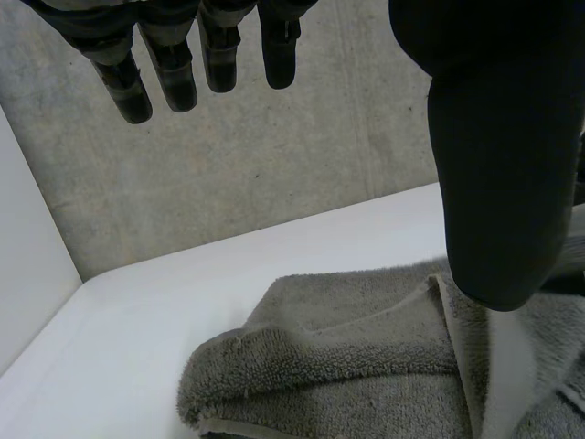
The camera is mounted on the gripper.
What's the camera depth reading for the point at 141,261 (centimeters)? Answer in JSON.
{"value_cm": 66.4}

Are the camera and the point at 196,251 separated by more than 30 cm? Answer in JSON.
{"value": true}

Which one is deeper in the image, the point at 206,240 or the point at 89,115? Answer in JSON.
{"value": "point at 206,240"}

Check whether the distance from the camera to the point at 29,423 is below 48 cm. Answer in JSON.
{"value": true}

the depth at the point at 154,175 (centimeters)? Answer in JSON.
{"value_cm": 62.7}

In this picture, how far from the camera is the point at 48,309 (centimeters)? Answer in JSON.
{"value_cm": 52.6}

